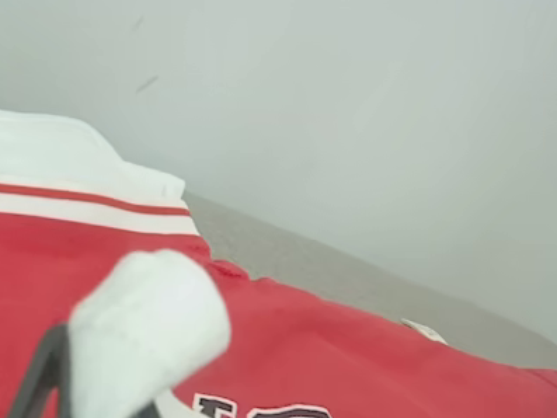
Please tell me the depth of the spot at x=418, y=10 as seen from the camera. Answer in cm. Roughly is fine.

60 cm

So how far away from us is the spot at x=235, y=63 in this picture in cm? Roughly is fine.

55 cm

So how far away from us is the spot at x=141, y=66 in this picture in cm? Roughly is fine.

51 cm

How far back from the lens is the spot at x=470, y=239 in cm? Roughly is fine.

79 cm

